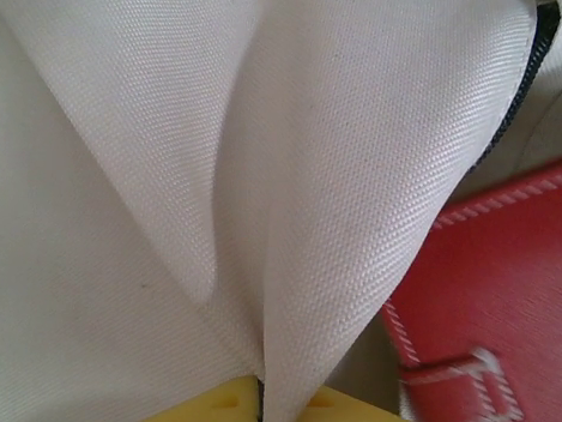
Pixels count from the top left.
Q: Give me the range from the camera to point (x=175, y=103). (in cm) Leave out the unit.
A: 11.6
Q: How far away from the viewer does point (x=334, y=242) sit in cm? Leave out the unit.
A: 8.5
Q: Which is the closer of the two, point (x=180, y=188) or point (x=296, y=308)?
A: point (x=296, y=308)
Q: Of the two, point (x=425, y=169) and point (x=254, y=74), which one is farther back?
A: point (x=254, y=74)
